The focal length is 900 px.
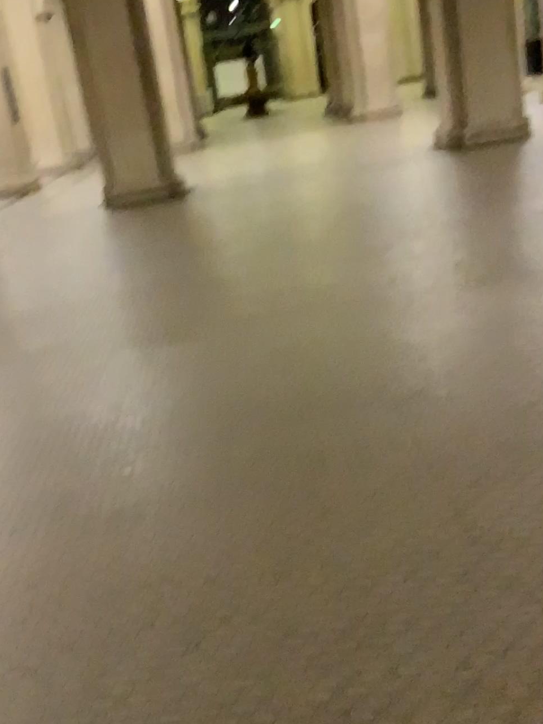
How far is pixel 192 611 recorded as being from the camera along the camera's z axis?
92.7 inches

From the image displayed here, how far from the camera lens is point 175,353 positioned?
466 cm

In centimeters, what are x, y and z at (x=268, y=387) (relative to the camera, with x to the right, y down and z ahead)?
(-1, 11, 395)

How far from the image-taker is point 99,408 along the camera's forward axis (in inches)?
159

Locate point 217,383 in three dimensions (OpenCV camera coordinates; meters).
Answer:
(-0.25, 0.10, 4.12)

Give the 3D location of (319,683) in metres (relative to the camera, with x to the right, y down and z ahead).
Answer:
(0.10, 0.70, 2.01)

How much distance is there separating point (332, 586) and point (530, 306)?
2530 millimetres

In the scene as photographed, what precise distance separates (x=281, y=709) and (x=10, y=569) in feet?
3.70

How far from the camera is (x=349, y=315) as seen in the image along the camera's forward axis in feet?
15.8

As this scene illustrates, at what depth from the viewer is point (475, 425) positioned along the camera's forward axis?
10.6ft

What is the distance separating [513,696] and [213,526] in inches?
44.5

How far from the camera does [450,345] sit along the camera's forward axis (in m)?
4.12

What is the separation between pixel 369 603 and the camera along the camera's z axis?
89.4 inches

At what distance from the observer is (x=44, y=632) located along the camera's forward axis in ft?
7.77

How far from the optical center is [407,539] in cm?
253
